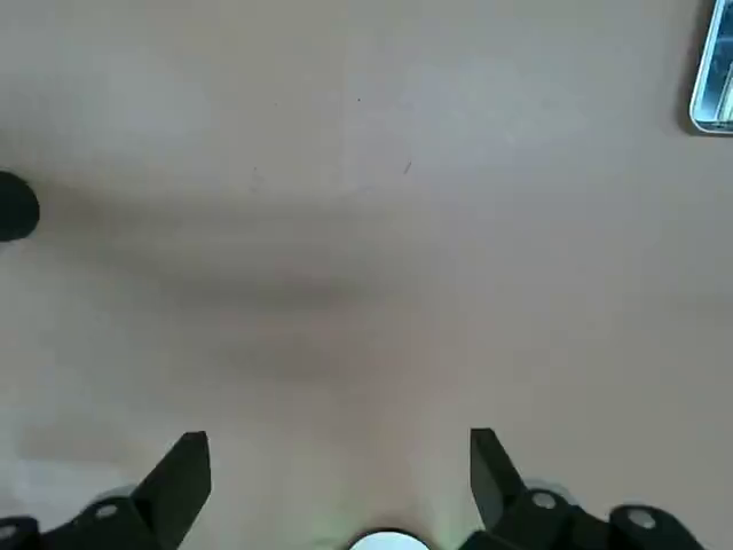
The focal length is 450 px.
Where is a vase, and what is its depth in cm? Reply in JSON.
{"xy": [17, 206], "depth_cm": 56.2}
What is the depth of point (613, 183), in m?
0.532
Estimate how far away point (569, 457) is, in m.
0.631
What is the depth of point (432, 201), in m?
0.554
